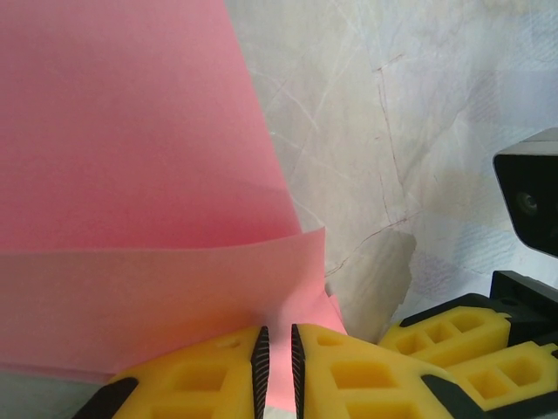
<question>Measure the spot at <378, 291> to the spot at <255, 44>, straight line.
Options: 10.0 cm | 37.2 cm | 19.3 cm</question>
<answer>10.0 cm</answer>
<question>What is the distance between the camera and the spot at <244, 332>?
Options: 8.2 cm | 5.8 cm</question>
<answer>8.2 cm</answer>
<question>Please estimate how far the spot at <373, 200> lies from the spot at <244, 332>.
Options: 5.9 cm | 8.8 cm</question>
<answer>5.9 cm</answer>
